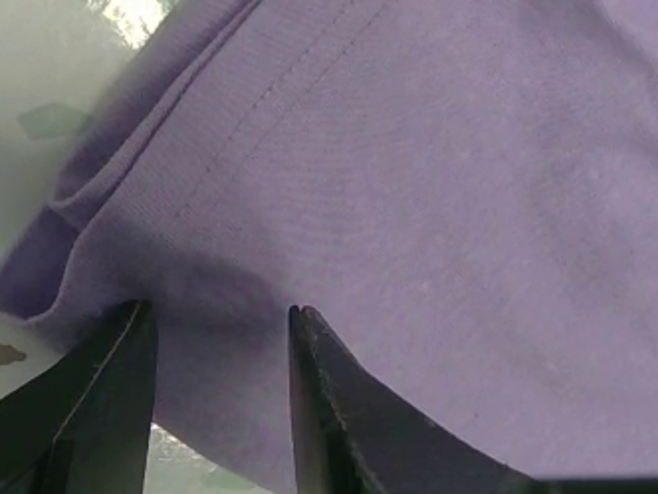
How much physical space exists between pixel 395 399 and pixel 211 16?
80 mm

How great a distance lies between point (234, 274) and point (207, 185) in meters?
0.020

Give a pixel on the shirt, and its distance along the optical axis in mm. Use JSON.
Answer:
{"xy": [567, 68], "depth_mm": 165}

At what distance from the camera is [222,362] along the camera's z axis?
0.162 metres

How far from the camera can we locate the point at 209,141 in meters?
0.143

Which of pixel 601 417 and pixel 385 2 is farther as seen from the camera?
pixel 601 417

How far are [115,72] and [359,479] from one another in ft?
0.304

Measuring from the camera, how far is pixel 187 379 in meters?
0.159

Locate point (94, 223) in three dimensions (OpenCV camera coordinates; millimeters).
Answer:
(-43, -4, 137)

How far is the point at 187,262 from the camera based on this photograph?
5.86 inches

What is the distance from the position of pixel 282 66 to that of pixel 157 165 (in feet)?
0.099

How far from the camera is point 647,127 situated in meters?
0.173

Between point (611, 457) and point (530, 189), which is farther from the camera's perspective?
point (611, 457)

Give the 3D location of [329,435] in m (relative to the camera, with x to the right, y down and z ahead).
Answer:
(0.000, 0.021, 0.089)

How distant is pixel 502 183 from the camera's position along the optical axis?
17.3 centimetres

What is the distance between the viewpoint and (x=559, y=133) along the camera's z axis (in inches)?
6.77

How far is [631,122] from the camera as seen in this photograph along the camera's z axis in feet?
0.564

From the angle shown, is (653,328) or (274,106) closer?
(274,106)
